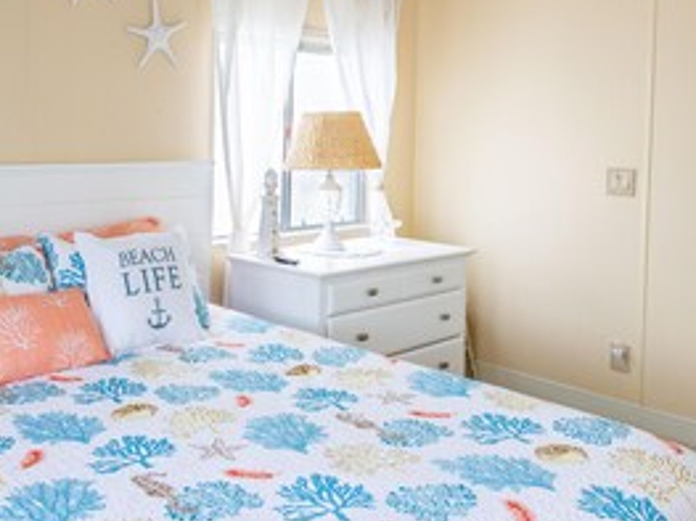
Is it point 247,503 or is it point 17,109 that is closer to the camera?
point 247,503

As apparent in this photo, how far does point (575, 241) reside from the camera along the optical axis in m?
3.92

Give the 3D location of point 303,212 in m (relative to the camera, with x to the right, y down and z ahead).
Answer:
(-0.24, -0.25, 3.91)

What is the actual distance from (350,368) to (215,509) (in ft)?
3.03

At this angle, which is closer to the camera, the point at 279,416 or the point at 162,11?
the point at 279,416

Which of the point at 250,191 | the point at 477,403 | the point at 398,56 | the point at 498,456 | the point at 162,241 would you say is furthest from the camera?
the point at 398,56

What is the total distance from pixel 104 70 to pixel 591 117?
2244mm

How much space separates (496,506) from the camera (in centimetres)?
158

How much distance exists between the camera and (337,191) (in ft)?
12.0

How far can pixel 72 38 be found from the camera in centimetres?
275

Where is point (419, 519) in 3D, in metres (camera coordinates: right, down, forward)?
(0.11, 0.45, 1.51)

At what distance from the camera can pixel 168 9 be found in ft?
10.1

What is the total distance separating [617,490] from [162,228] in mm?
1816

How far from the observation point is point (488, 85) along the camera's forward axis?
410 cm

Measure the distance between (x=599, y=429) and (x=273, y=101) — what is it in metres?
2.08

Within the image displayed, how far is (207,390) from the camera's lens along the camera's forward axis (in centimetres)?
211

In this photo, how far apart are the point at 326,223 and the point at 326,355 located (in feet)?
3.92

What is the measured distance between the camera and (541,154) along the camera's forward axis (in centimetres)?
396

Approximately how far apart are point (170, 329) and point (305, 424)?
0.73m

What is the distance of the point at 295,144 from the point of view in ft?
11.1

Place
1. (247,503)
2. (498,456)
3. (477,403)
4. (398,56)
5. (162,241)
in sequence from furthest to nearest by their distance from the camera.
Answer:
(398,56) > (162,241) > (477,403) > (498,456) > (247,503)

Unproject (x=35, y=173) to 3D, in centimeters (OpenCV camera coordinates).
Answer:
(-114, -31, 266)

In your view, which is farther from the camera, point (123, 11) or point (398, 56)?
point (398, 56)
